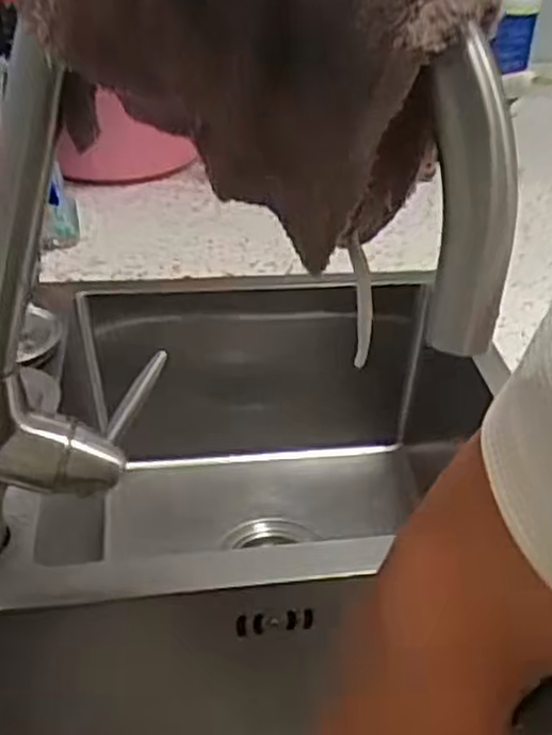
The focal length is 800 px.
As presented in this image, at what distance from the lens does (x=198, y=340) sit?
1053 mm

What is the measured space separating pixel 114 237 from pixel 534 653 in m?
0.634

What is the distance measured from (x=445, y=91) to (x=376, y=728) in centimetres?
22.2

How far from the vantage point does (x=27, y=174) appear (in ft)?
1.077

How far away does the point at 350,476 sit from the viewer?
82.0 centimetres

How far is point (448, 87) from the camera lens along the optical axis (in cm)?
22.9

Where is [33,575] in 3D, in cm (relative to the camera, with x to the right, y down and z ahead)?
(-14.3, 12.4, 47.4)

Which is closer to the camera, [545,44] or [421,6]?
[421,6]

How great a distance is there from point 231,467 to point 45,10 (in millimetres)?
602

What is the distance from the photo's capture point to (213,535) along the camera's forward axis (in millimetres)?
754

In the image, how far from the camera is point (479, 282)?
0.256 meters

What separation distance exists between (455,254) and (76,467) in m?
0.256

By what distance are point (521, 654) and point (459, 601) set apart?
2.9cm

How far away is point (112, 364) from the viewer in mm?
1054

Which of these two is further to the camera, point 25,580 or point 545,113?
point 545,113

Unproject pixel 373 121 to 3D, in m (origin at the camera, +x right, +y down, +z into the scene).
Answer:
(0.029, -0.073, 0.243)

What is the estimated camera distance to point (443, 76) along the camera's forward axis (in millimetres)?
227

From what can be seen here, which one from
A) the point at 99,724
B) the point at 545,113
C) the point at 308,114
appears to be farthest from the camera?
the point at 545,113

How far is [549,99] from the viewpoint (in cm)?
117.8

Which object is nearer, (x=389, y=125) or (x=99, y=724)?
(x=389, y=125)

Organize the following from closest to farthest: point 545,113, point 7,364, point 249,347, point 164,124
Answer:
point 164,124 → point 7,364 → point 249,347 → point 545,113

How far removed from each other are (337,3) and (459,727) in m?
0.240

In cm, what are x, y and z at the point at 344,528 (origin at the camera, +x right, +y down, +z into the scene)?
(6.8, 15.9, 77.4)
